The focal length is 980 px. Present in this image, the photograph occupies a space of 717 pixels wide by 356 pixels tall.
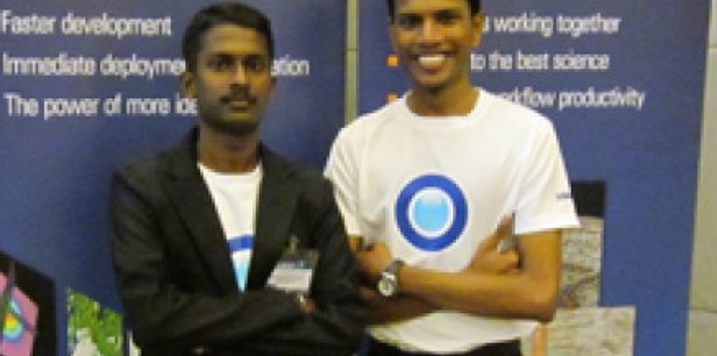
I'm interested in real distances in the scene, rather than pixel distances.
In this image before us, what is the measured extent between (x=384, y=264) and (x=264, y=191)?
30 centimetres

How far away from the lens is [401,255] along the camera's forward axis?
2.11 meters

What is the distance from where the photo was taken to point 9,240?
218 centimetres

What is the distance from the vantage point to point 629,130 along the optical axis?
2.61 metres

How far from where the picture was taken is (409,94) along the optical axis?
2205mm

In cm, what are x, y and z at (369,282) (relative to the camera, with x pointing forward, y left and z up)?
(206, -2, -22)

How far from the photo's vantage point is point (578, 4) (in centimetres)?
253

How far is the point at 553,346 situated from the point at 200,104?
127 cm

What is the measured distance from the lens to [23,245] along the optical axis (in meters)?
2.19

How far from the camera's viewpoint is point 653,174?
2.64 meters

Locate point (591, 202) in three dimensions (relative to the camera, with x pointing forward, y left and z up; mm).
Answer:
(2620, -620, -67)

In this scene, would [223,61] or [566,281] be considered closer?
[223,61]

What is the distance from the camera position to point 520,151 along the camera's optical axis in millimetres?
2073

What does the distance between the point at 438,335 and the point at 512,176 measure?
0.37 metres

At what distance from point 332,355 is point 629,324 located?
3.70 ft

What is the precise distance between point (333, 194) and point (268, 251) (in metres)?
0.20

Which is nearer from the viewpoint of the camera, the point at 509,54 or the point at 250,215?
the point at 250,215

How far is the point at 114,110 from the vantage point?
87.7 inches

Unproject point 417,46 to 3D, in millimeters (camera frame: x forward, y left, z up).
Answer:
(2058, -123, 273)

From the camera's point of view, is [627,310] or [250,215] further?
[627,310]
